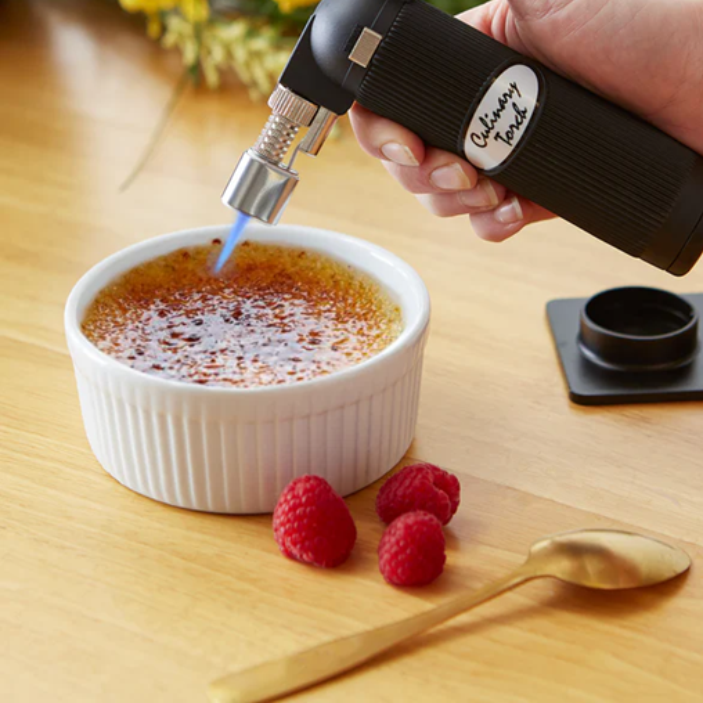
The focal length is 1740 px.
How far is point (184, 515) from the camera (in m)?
0.45
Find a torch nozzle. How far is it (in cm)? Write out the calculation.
Position in the image: (269, 154)
Opposite edges: (244, 213), (307, 101)
Size in the image = √((307 − 244)² + (213 − 101)²) = 129 px
True size ≈ 3.4 cm
Distance from the camera = focal length × true size / size in the image = 1740 × 3.4 / 129 = 45.9 cm
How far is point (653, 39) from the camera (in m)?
0.50
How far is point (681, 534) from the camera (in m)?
0.45
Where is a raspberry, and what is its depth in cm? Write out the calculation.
Position in the image: (313, 523)
Opposite edges: (291, 482), (335, 565)
Size in the image = √((335 − 291)² + (565 − 482)²) = 94 px
True size ≈ 2.3 cm
Distance from the camera = focal length × true size / size in the image = 1740 × 2.3 / 94 = 42.6 cm
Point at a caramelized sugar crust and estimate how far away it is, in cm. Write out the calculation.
Position in the image: (242, 317)
Opposite edges: (85, 317), (400, 314)
Size in the image = √((400 − 85)² + (317 − 314)²) = 315 px
True size ≈ 8.7 cm
Distance from the camera = focal length × true size / size in the image = 1740 × 8.7 / 315 = 48.1 cm
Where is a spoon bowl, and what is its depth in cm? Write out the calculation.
Position in the image: (606, 559)
Opposite edges: (529, 555), (688, 563)
Size in the image = √((688 − 529)² + (563 − 555)²) = 159 px
True size ≈ 3.9 cm
Distance from the camera = focal length × true size / size in the image = 1740 × 3.9 / 159 = 42.7 cm
